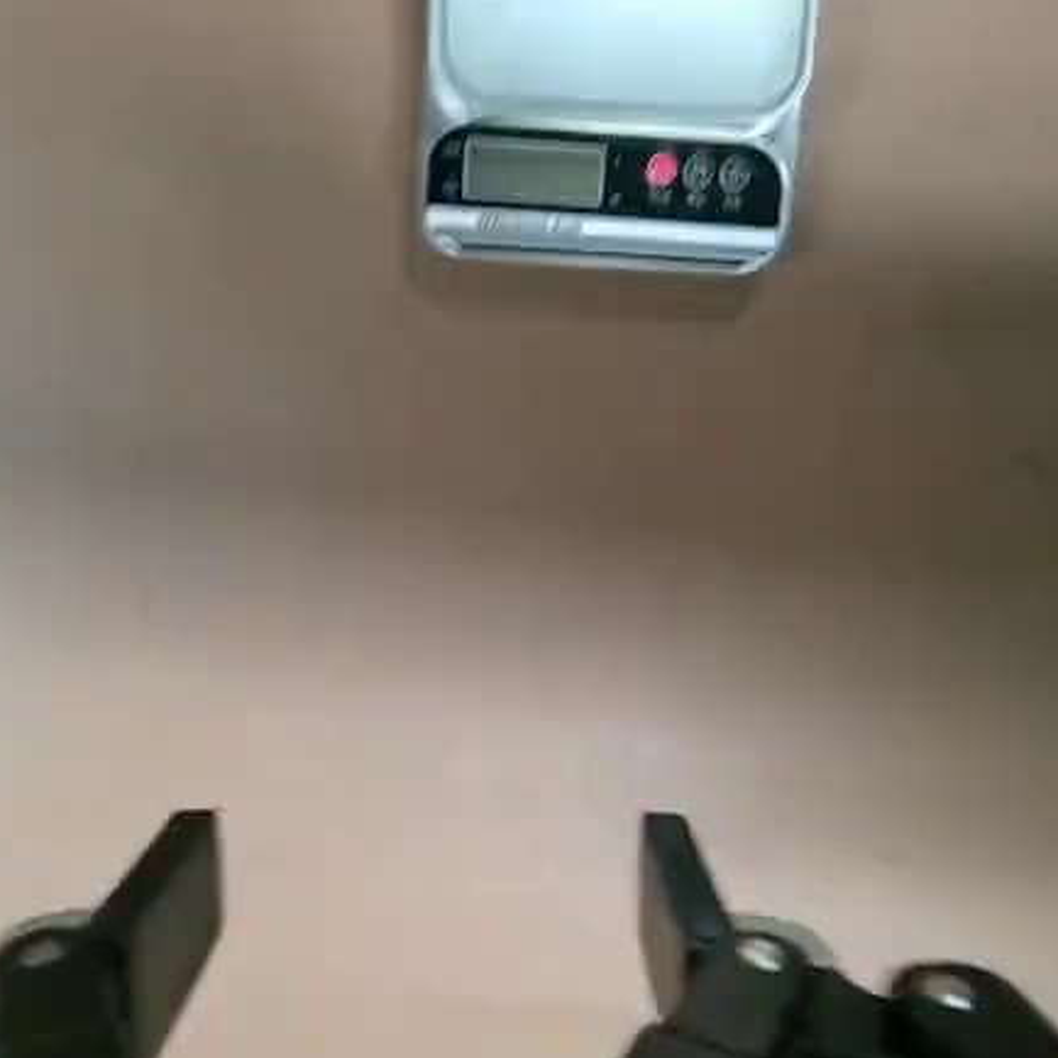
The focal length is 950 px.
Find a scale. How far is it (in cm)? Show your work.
Location: (619, 79)
Edges: (425, 91), (801, 107)
Apparent size = sqrt((801 - 425)**2 + (107 - 91)**2) = 376 px
Real size ~ 14.2 cm
Depth = focal length * real size / apparent size = 950 * 14.2 / 376 = 35.9 cm
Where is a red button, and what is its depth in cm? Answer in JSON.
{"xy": [663, 169], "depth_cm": 37.4}
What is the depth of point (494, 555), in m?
0.419
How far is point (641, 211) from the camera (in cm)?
37.7
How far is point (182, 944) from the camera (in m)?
0.130
